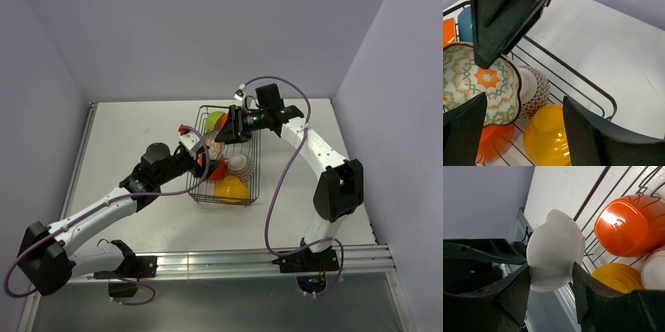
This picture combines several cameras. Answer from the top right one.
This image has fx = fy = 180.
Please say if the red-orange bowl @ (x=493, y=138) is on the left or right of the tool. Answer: left
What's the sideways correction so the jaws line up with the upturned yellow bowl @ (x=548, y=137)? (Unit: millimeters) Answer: 32 mm right
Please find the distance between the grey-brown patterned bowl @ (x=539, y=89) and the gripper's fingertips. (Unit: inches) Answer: 7.7 in
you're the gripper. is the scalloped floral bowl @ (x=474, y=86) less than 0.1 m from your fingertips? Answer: yes
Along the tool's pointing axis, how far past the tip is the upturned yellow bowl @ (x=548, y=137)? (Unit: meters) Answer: 0.025 m
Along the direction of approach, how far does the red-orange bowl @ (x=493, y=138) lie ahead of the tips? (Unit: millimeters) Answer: 24 mm
